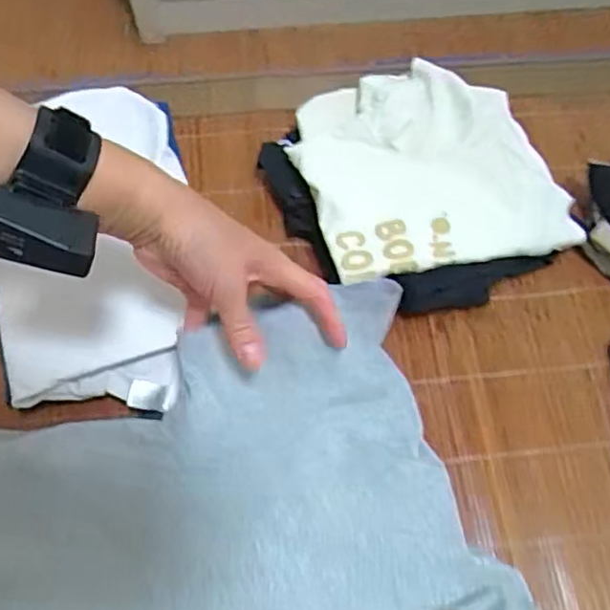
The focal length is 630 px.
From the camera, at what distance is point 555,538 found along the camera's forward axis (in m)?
0.492

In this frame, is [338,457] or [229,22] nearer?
[338,457]

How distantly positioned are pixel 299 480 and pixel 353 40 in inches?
50.83

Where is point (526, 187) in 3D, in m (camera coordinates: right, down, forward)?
(0.210, -0.111, 0.600)

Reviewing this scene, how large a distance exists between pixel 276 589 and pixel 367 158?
0.370 m

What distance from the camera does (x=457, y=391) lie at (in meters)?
0.550

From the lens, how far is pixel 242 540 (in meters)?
0.437

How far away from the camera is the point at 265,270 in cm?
40.4

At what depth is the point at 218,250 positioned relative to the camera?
0.374m

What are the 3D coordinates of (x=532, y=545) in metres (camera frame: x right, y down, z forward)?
(0.177, 0.188, 0.491)

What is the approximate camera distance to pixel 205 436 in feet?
1.489

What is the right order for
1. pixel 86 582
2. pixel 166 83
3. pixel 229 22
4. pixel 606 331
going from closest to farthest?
pixel 86 582
pixel 606 331
pixel 166 83
pixel 229 22

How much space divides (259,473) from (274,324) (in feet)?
0.352

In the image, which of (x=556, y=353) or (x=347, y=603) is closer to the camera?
(x=347, y=603)

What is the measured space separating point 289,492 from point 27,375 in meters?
0.221

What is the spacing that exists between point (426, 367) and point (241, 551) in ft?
0.739

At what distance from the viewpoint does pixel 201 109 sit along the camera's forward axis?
665 millimetres

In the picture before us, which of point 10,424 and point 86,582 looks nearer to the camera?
point 86,582

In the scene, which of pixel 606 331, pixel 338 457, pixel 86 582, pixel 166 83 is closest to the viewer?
pixel 86 582

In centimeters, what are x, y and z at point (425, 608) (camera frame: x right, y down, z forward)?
(8.2, 20.5, 42.6)

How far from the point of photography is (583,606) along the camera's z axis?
18.55 inches

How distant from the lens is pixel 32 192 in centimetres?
33.6

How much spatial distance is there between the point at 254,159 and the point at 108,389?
26.4cm
